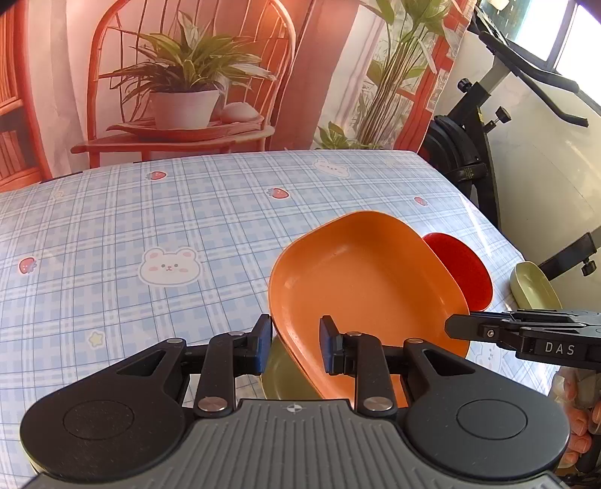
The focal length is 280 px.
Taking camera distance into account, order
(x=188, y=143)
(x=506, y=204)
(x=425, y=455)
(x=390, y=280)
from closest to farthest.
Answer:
(x=425, y=455)
(x=390, y=280)
(x=188, y=143)
(x=506, y=204)

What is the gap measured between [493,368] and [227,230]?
34.8cm

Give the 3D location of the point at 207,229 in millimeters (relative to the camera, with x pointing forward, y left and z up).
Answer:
(301, 97, 28)

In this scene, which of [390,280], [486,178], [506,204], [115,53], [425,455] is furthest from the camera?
[506,204]

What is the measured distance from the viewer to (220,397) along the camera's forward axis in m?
0.06

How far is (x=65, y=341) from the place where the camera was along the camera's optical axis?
17.5cm

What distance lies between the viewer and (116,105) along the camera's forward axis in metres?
0.38

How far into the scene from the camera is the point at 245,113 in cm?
51.9

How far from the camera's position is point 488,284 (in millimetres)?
273

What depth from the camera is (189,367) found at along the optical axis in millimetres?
86

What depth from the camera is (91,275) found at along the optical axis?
0.740 feet

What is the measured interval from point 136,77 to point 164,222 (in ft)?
0.99

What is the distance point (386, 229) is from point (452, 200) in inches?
14.42

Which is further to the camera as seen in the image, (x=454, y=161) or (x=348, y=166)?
(x=454, y=161)

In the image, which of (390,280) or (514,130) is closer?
(390,280)

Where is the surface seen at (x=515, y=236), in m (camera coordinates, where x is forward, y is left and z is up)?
(0.845, -0.845, 0.073)

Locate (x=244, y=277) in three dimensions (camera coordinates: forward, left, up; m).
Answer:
(0.272, 0.050, -0.021)

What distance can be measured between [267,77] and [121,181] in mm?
337

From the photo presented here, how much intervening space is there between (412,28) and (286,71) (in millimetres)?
332

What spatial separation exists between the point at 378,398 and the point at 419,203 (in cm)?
44.1

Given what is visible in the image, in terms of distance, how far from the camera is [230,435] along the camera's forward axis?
0.05m

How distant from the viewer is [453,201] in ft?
1.61

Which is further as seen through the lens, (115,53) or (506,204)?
(506,204)
